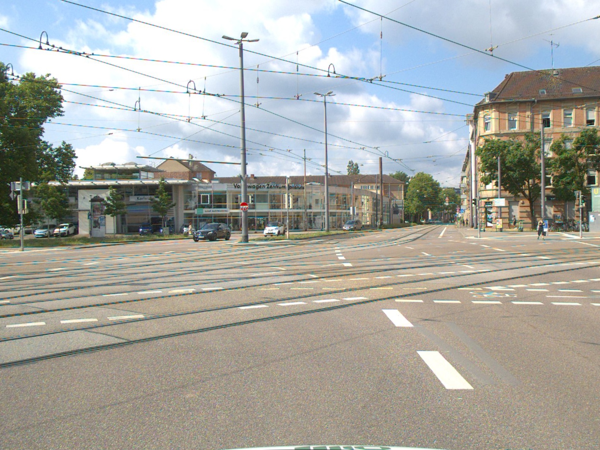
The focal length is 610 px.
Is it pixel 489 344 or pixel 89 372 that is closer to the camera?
pixel 89 372

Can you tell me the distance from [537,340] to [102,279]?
38.7ft

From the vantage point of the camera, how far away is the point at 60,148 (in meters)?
67.0

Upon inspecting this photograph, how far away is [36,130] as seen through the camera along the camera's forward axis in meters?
65.9

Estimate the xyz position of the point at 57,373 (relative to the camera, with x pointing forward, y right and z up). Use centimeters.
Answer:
(593, -235, -138)

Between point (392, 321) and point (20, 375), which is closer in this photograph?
point (20, 375)

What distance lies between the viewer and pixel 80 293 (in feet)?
41.6

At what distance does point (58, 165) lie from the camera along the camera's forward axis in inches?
2550

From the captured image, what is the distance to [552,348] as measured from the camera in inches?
277

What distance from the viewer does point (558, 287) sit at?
1266cm

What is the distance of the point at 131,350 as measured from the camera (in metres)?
7.05

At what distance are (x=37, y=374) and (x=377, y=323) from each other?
181 inches

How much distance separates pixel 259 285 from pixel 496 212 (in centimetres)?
6789

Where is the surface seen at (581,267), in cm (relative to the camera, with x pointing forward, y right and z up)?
(1706, 799, -115)

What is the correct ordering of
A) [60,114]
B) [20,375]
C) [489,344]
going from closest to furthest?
1. [20,375]
2. [489,344]
3. [60,114]

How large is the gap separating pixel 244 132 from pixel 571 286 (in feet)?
105

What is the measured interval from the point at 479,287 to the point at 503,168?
58484 mm

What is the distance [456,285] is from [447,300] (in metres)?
2.42

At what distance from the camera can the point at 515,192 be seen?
7138 cm

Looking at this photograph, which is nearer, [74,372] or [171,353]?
[74,372]

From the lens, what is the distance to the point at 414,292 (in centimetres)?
1189

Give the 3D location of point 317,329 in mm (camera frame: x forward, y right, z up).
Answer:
(8102, 227, -1326)

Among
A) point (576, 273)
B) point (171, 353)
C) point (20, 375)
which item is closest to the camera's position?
point (20, 375)
